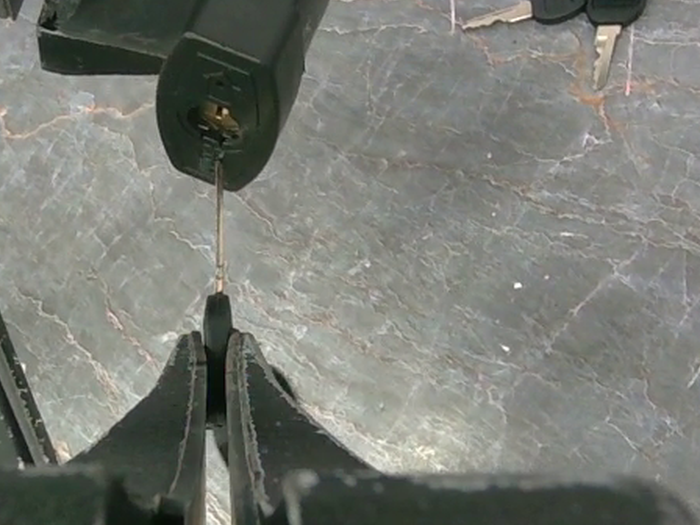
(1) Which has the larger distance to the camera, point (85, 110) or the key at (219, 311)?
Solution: point (85, 110)
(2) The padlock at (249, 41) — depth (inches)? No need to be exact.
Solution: 5
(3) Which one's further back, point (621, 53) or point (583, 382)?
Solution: point (621, 53)
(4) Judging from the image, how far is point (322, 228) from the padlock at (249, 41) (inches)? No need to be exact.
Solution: 8
